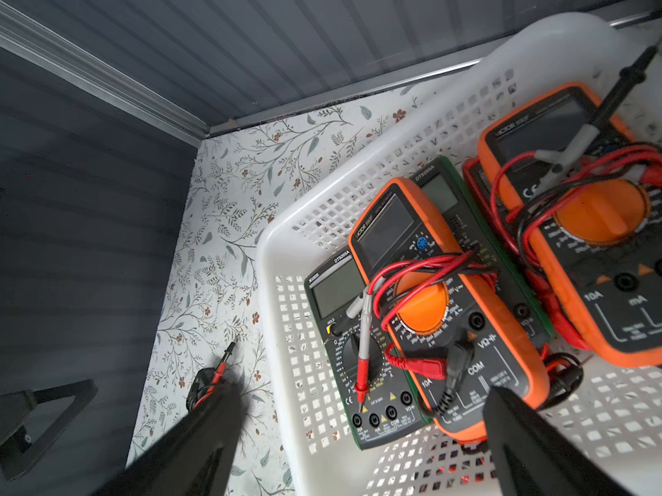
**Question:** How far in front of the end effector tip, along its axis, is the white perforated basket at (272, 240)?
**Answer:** 8.8 in

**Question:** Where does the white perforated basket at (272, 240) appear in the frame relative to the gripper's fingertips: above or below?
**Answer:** above

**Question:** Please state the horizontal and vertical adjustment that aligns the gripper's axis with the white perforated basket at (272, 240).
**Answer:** 4.3 in left, then 1.9 in down

